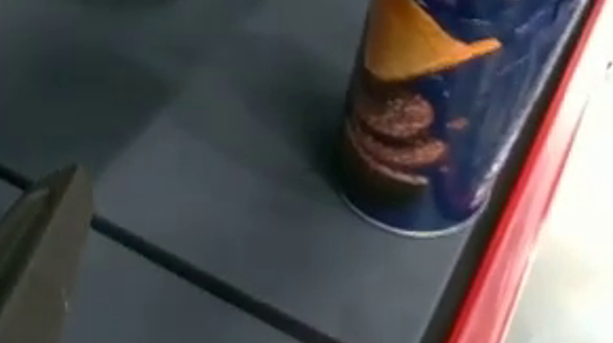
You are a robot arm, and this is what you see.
Tell me the distance from the viewpoint to the shelf at (x=133, y=43). Reply in plain English.
Answer: The range from the camera to the shelf at (x=133, y=43) is 12.3 inches.
what is distance between the spot at (x=512, y=251) and the shelf at (x=133, y=43)
Reply in plain English.
Answer: The direct distance between the spot at (x=512, y=251) and the shelf at (x=133, y=43) works out to 7.4 inches.
Work out how far the spot at (x=258, y=232) is from the spot at (x=426, y=133). Reply in plain English.
Answer: The distance from the spot at (x=258, y=232) to the spot at (x=426, y=133) is 2.8 inches.
How far back from the lens is the spot at (x=373, y=323)? Reply in plain English.
Answer: Along the camera's viewing axis, the spot at (x=373, y=323) is 9.2 inches out.
